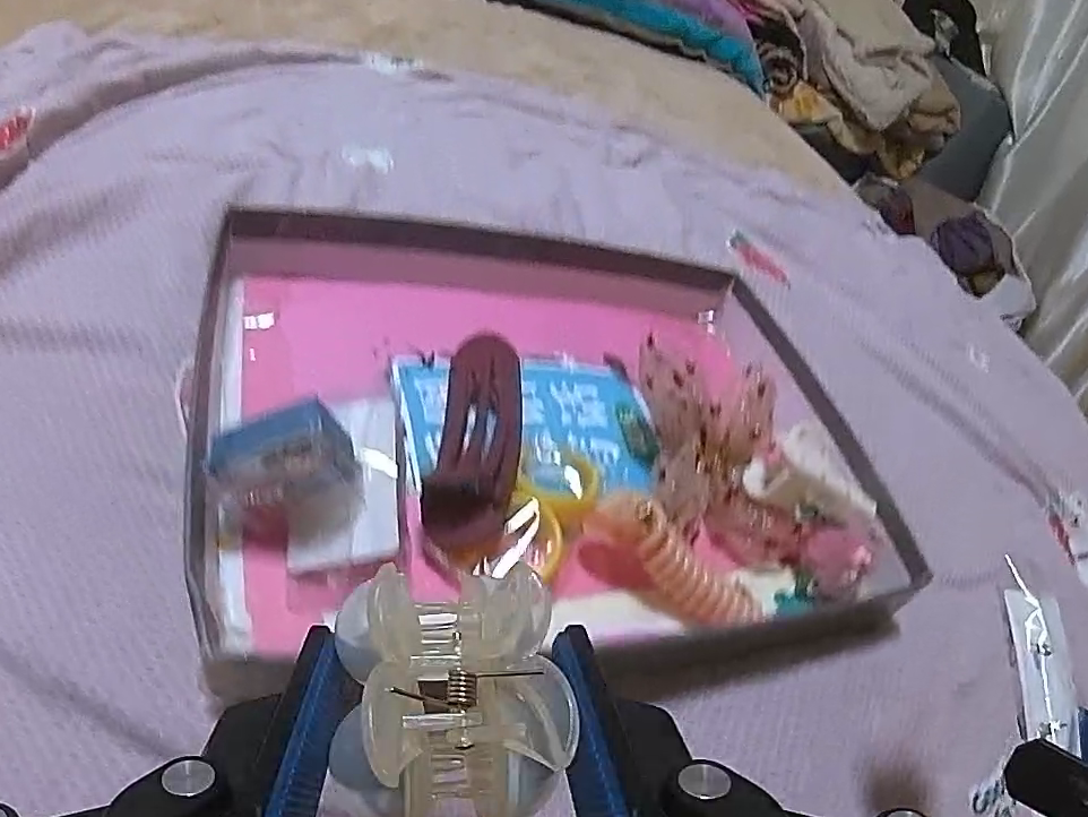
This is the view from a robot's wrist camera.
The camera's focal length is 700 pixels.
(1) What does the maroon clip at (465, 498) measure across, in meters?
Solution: Best guess: 0.032 meters.
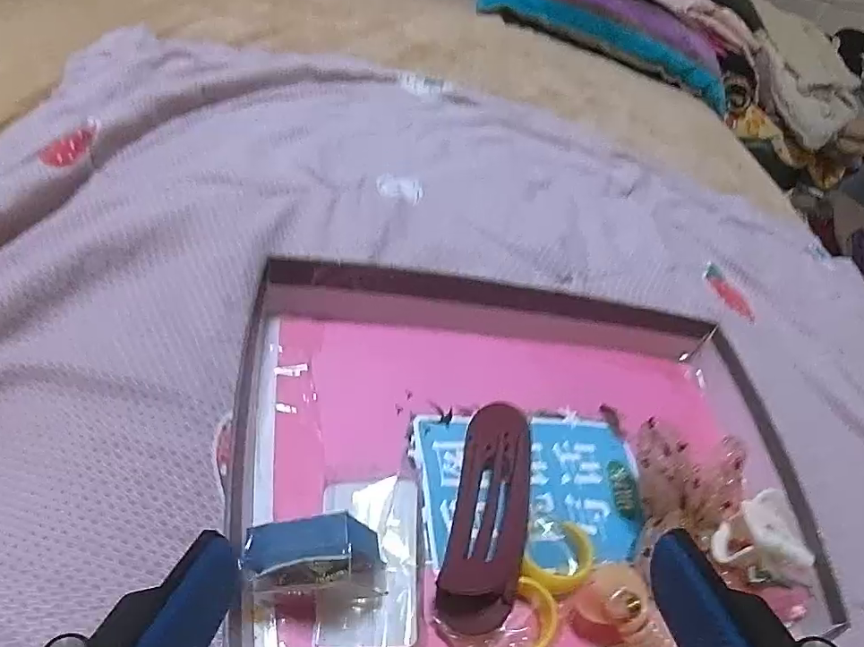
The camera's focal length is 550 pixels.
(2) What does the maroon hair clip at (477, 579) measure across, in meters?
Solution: Best guess: 0.032 meters.
